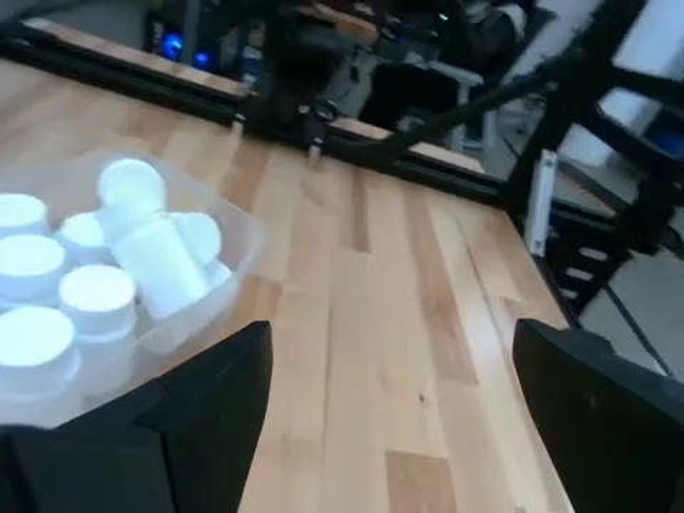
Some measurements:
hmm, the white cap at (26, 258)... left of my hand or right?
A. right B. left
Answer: B
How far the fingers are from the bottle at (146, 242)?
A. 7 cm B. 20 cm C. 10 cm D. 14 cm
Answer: B
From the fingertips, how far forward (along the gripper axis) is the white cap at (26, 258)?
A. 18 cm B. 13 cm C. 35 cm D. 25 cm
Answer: B
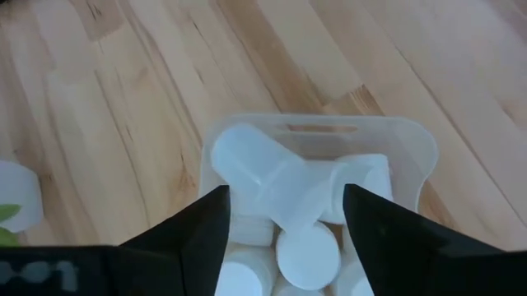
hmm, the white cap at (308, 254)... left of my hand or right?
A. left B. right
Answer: B
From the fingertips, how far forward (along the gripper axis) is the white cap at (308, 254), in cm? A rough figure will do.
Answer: 3 cm.
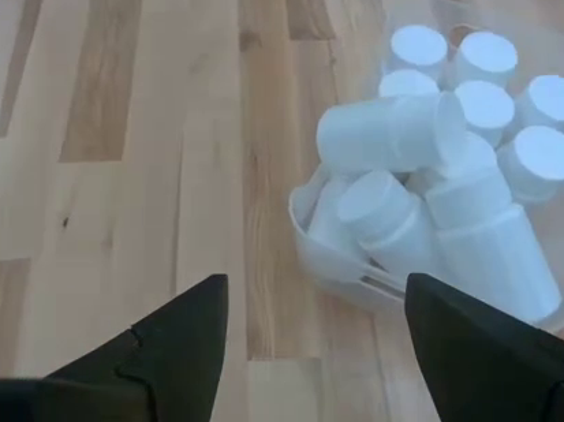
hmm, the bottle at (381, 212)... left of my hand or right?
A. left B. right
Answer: B
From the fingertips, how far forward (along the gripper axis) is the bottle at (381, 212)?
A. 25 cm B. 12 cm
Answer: B
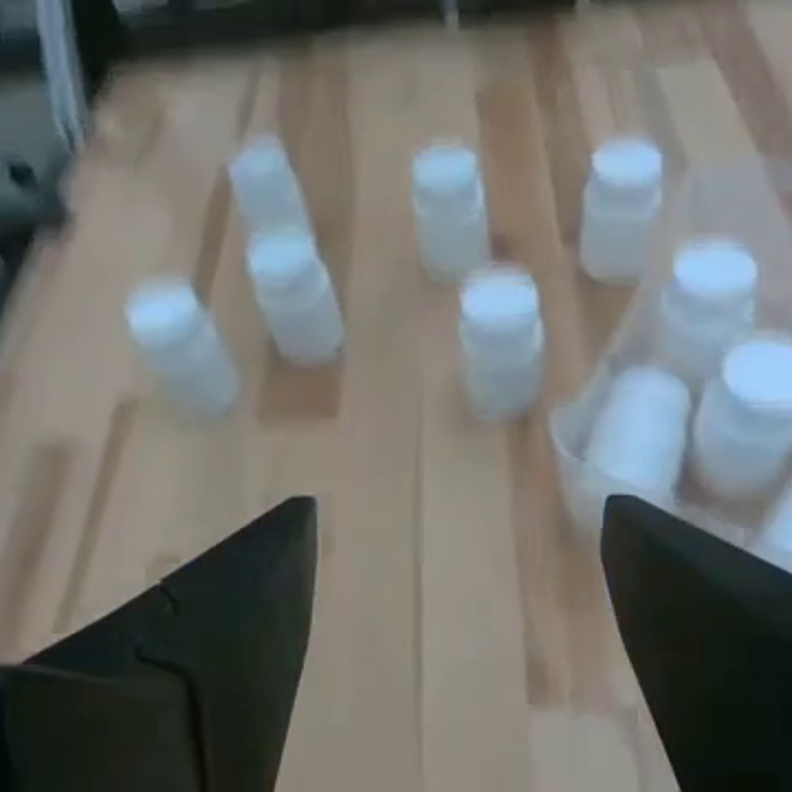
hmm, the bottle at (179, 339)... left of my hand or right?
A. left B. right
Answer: A
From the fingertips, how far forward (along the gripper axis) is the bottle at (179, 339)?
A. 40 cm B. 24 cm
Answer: B
